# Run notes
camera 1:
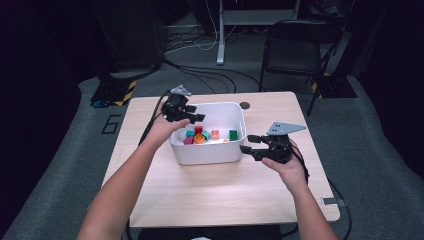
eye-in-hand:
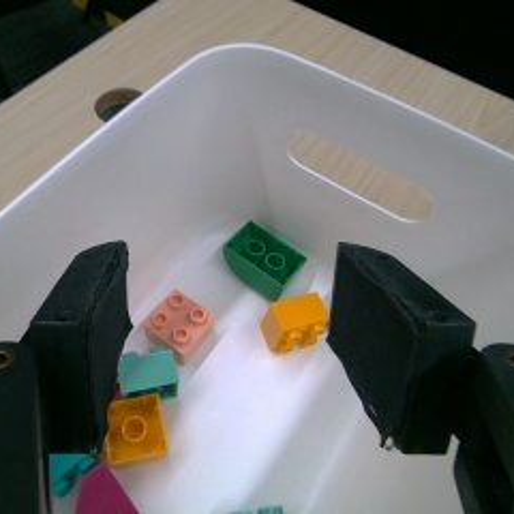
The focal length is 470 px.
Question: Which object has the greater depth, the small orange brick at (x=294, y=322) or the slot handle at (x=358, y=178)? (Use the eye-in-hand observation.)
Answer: The slot handle

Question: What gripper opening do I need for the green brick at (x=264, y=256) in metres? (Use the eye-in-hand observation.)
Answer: 0.049 m

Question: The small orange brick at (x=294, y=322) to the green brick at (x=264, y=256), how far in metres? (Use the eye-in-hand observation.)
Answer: 0.056 m

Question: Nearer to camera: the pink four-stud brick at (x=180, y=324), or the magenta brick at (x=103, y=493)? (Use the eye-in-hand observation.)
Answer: The magenta brick

